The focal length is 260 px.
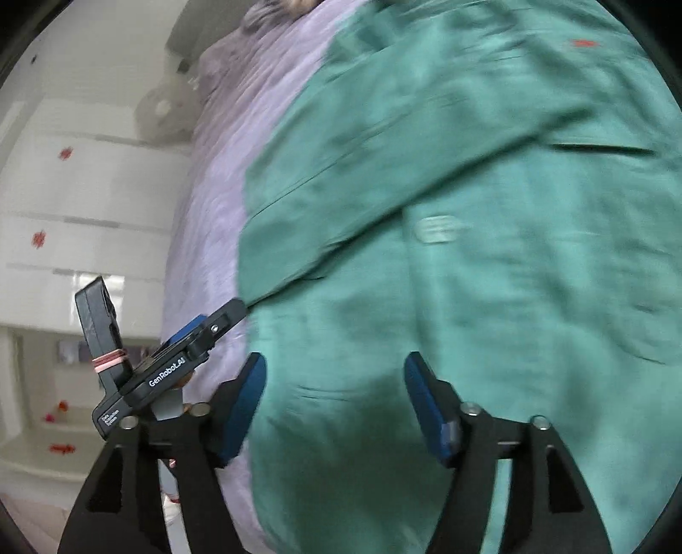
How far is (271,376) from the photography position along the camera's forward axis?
260mm

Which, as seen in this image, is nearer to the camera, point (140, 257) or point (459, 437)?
point (459, 437)

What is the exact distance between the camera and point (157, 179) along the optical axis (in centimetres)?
151.0

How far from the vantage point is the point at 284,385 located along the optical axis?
0.25m

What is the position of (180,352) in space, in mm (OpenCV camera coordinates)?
(-101, 40, 148)

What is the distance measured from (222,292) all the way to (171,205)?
172.4 centimetres

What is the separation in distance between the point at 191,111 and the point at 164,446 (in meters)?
2.15

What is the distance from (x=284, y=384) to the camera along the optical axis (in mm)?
245

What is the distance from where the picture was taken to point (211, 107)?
2.728ft

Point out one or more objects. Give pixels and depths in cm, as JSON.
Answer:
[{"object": "fan", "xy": [164, 111], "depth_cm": 125.8}]

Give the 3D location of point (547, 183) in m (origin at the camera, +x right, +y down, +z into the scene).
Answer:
(0.120, -0.061, 0.103)

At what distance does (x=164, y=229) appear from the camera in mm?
1555

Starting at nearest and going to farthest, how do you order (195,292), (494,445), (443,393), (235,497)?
1. (494,445)
2. (443,393)
3. (235,497)
4. (195,292)

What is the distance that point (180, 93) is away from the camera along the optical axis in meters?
1.22

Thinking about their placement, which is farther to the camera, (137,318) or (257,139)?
(137,318)

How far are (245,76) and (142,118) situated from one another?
1.47m

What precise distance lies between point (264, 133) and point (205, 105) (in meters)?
1.10

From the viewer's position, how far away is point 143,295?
1432 mm
